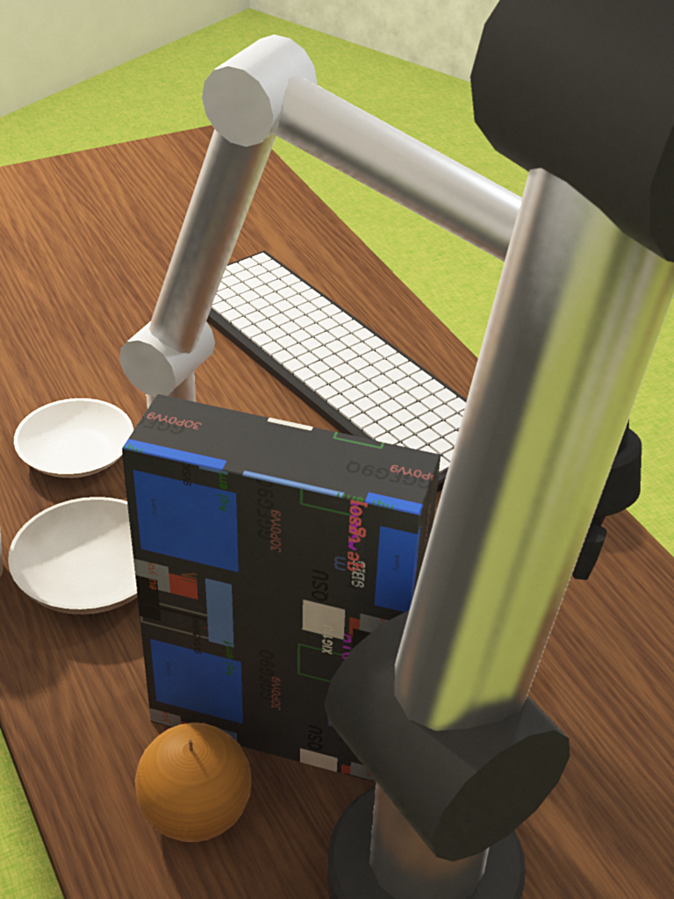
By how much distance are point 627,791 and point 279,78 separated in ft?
1.902

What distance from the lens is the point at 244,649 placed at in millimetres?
887

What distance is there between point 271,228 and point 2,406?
0.447 meters

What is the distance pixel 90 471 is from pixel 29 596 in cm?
16.6

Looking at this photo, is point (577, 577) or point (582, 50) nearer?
point (582, 50)

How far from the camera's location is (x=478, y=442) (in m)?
0.618

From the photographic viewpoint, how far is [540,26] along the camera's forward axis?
51.6 cm

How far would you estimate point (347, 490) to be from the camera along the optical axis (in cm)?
77.0

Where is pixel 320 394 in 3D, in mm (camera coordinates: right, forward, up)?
(-17, 1274, 56)

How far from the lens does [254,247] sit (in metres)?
1.517

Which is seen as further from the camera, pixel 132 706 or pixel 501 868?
pixel 132 706

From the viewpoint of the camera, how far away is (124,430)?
1.218m

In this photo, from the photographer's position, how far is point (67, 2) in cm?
359.9

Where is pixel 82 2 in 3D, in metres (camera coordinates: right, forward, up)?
(-0.745, 3.644, 1.307)

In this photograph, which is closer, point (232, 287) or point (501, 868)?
point (501, 868)

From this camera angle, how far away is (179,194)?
1.609 m

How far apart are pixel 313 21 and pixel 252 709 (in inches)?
140.42
